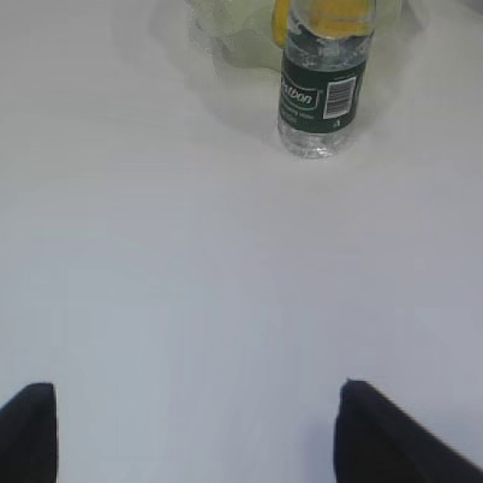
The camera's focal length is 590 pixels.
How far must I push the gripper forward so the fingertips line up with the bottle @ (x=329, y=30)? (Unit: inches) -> 12.3 inches.
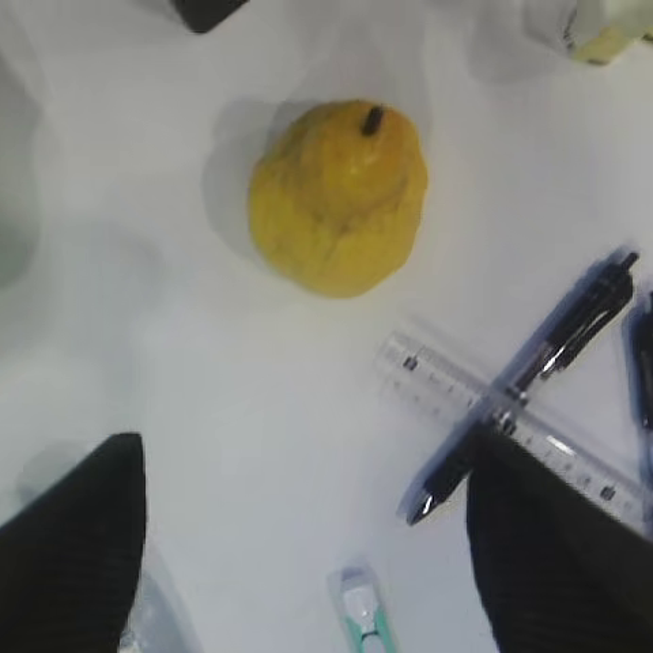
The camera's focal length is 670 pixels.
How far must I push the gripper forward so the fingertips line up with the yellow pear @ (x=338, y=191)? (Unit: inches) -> 4.3 inches.
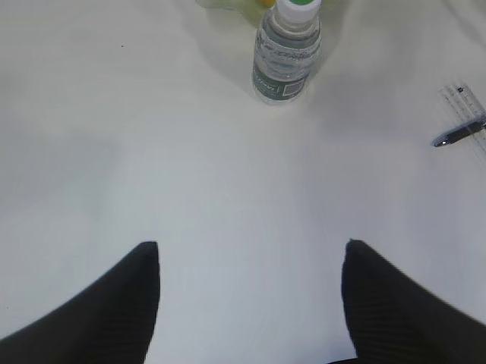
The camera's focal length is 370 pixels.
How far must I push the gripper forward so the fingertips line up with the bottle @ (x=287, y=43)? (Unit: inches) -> 8.8 inches.
